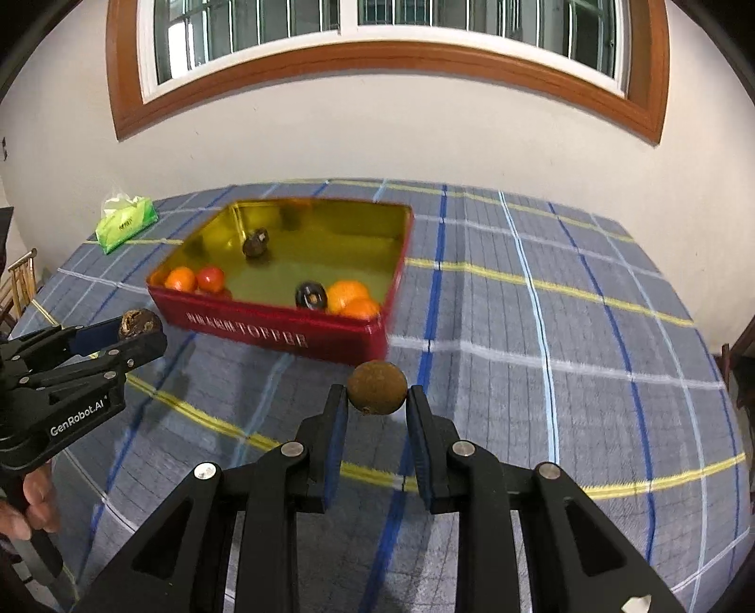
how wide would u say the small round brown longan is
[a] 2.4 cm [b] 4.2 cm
[a]

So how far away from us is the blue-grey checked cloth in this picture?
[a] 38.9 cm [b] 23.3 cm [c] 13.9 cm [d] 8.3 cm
[b]

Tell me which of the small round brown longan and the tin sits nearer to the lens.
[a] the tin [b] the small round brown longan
[b]

